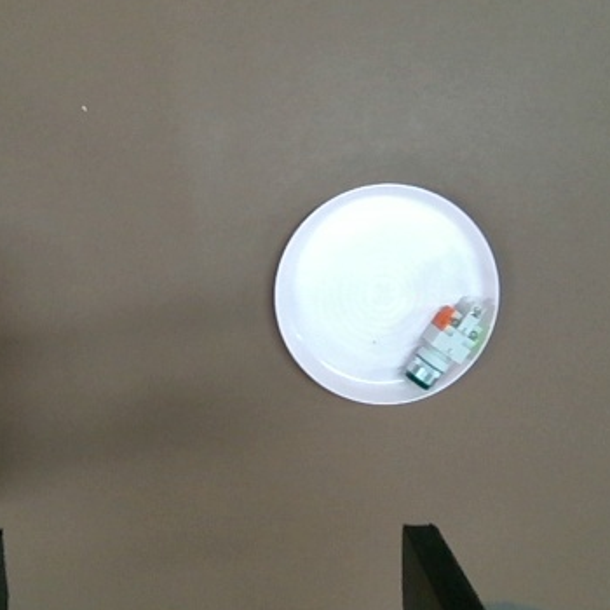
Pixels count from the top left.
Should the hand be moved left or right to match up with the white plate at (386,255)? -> right
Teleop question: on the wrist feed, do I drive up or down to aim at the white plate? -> up
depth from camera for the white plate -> 56.8 cm
